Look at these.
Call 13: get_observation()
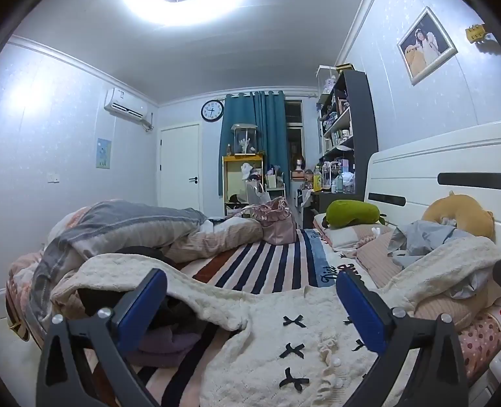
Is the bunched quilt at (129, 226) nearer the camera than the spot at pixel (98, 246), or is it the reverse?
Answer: The spot at pixel (98, 246).
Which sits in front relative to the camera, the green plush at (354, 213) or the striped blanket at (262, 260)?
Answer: The striped blanket.
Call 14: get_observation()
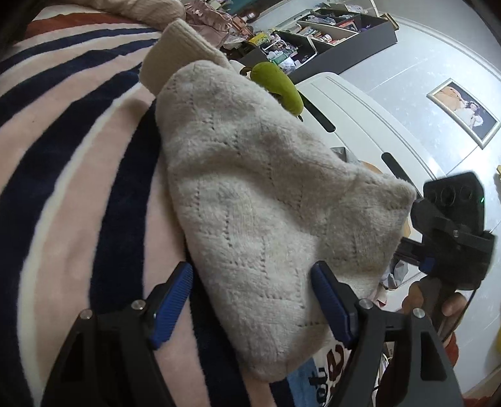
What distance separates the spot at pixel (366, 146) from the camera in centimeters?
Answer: Approximately 84 cm.
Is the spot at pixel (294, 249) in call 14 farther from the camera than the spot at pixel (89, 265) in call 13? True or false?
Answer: False.
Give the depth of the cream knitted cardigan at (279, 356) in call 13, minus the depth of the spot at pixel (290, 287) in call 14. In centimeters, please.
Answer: 21 cm.
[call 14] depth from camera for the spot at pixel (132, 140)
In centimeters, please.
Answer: Approximately 16 cm.
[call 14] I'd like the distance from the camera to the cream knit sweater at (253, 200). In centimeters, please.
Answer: Approximately 12 cm.
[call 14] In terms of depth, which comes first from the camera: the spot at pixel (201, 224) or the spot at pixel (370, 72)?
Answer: The spot at pixel (201, 224).
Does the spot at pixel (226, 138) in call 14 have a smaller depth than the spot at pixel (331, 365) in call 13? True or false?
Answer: True.
